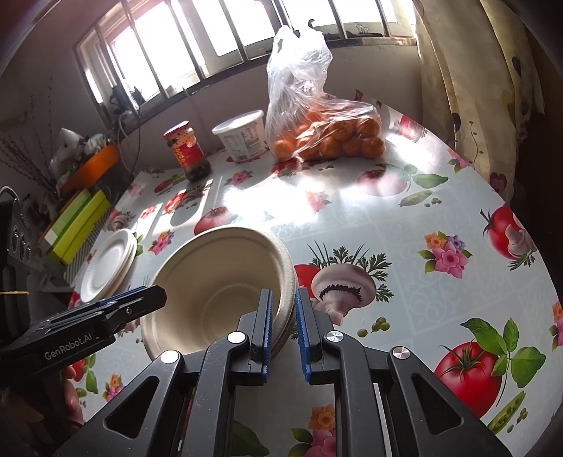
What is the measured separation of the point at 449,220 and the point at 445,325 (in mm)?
121

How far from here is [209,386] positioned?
5.1 cm

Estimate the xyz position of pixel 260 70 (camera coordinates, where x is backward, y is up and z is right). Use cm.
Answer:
(-46.7, 46.9, -5.8)

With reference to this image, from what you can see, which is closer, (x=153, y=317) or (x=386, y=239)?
(x=153, y=317)

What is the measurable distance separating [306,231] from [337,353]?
18.0 centimetres

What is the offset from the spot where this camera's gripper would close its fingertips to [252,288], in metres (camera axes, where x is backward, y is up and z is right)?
(-0.056, -0.007, -0.027)

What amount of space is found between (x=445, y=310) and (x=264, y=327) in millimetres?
149

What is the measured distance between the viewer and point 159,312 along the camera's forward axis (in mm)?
152

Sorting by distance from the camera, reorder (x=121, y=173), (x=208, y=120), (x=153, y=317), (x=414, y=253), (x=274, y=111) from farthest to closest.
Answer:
(x=121, y=173)
(x=208, y=120)
(x=274, y=111)
(x=414, y=253)
(x=153, y=317)

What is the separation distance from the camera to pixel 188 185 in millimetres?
472

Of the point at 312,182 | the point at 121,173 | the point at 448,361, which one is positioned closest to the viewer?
the point at 448,361

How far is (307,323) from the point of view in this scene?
0.286 ft

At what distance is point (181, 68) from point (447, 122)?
82.9cm

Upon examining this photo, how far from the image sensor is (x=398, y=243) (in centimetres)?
19.1

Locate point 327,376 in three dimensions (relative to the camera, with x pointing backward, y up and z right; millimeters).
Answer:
(-65, -49, 17)

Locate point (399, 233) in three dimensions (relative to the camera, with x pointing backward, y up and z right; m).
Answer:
(-0.199, 0.006, 0.122)

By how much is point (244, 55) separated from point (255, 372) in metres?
0.681

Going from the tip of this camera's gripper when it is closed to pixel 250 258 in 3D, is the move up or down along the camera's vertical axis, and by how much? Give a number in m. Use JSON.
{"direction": "up", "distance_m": 0.020}

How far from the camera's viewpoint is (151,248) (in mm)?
329

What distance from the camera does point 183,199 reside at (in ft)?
1.380

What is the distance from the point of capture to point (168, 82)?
0.494m

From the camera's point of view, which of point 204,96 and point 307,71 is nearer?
point 307,71

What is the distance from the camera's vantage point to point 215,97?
1.701ft

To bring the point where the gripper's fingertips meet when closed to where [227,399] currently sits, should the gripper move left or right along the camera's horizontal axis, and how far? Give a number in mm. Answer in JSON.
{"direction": "left", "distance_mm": 17}

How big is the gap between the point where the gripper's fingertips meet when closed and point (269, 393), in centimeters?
8.3

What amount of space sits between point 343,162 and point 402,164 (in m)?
0.096

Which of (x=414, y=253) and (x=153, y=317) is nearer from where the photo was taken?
(x=153, y=317)
